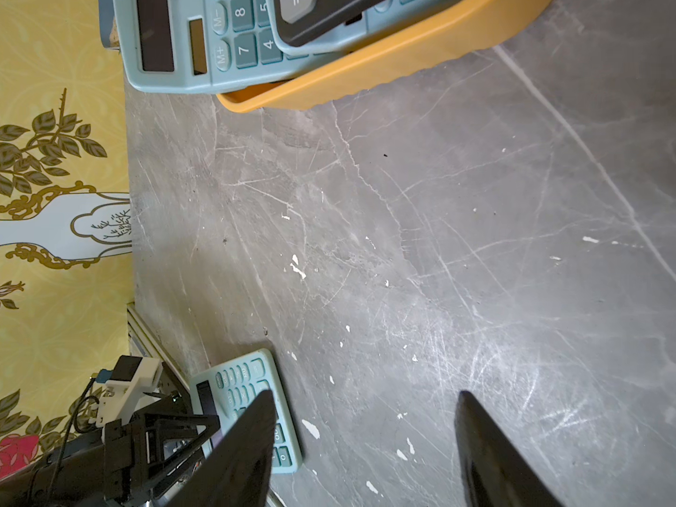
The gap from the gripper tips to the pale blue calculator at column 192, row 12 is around 24.8 centimetres.
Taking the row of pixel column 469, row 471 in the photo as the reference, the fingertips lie above it.
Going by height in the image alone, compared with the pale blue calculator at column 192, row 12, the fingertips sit lower.
